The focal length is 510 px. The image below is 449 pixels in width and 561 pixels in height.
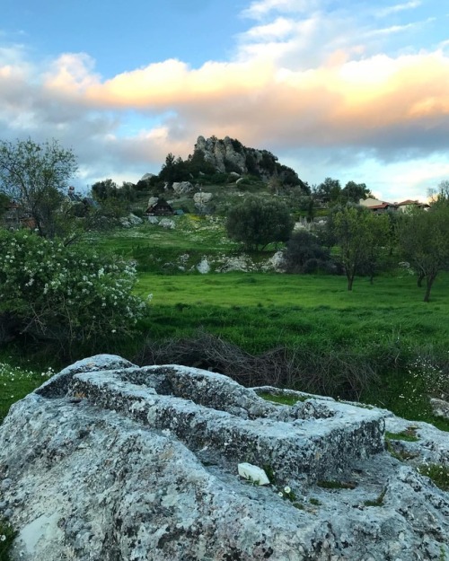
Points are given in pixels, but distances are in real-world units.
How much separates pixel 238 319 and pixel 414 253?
2197 cm

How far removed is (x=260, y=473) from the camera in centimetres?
522

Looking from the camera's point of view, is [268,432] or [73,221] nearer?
[268,432]

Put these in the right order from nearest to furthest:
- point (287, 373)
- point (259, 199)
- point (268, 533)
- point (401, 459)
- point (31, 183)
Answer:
point (268, 533), point (401, 459), point (287, 373), point (31, 183), point (259, 199)

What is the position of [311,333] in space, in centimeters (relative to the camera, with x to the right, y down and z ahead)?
(407, 249, 2381)

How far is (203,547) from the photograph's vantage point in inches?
176

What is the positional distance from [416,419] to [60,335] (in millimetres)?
14370

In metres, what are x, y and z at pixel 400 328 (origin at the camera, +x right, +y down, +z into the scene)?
(8.48, 2.33, 24.36)

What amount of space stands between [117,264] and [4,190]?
13.4 m

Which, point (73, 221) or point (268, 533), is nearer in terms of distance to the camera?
point (268, 533)

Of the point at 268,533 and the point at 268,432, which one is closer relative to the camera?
the point at 268,533

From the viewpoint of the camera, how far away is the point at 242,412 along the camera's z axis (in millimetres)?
7066

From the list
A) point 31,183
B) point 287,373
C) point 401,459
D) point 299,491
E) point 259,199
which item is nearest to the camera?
point 299,491

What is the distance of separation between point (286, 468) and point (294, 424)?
932mm

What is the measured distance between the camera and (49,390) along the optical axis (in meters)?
8.13

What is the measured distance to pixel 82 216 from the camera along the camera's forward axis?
41.5m

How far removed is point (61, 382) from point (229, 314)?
760 inches

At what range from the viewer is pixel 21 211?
35.3m

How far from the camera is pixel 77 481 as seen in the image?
5762mm

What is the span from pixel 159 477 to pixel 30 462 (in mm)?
2147

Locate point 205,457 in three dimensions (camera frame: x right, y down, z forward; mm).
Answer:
(-219, 2009, 5758)

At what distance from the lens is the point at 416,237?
1660 inches

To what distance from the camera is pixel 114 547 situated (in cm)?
494
